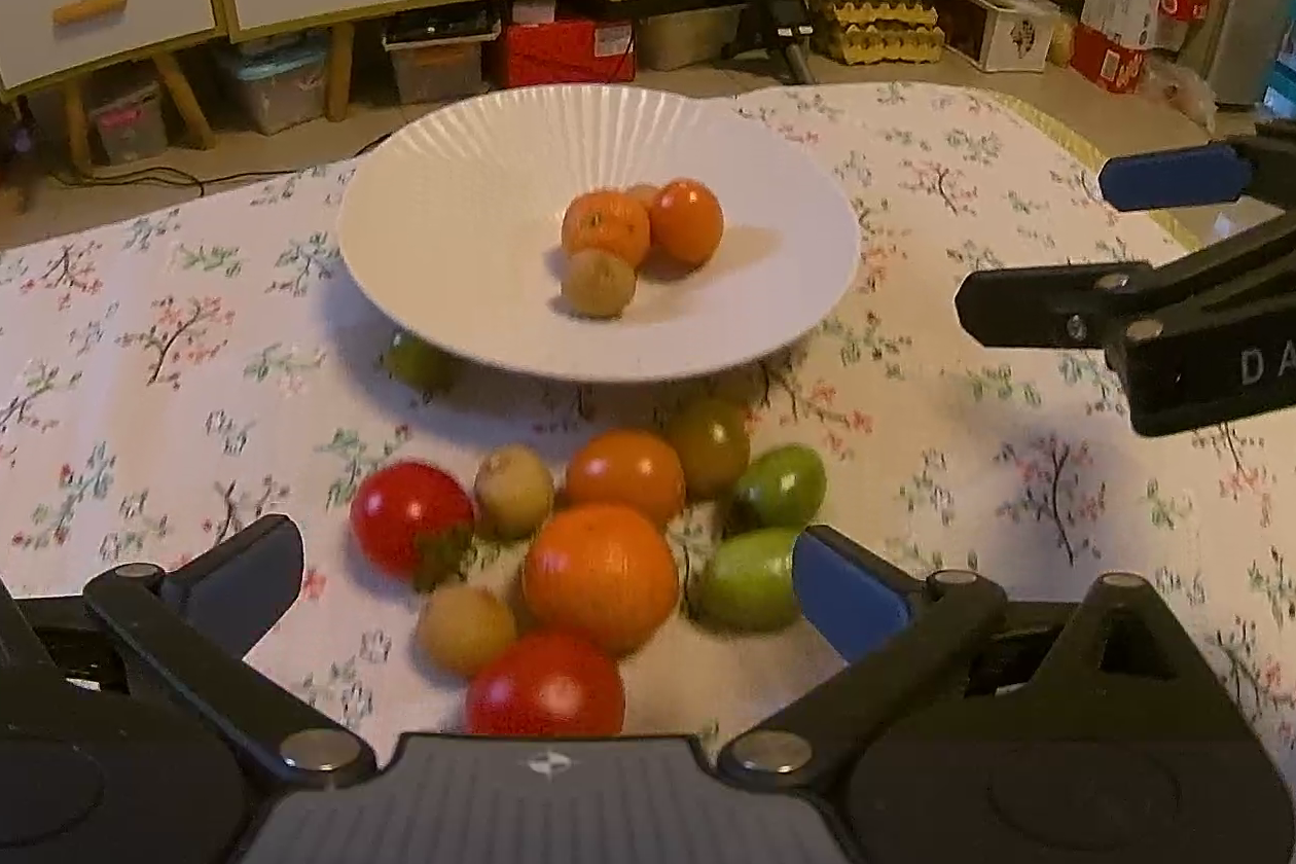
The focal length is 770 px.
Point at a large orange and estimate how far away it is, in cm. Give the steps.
Pixel: (599, 578)
Endpoints: (532, 541), (677, 606)
Apparent size = sqrt((677 - 532)^2 + (606 - 541)^2) = 159 px
Real size ≈ 4.2 cm
Distance from the camera = focal length * real size / apparent size = 770 * 4.2 / 159 = 20.3 cm
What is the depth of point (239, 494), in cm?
24.2
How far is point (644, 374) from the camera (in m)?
0.225
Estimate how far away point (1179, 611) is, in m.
0.188
